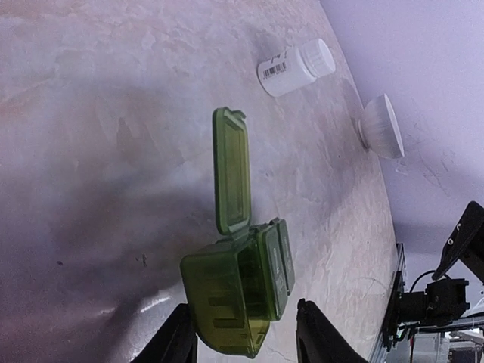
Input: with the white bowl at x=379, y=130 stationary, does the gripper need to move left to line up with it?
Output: No
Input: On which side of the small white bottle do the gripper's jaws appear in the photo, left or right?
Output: Left
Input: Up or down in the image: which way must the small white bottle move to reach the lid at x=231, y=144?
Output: Down
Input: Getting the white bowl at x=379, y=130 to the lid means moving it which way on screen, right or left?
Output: Left
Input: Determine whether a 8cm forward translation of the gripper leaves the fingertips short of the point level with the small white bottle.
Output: Yes
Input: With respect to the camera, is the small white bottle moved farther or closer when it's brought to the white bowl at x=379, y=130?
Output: Farther
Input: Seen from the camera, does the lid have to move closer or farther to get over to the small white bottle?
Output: Farther
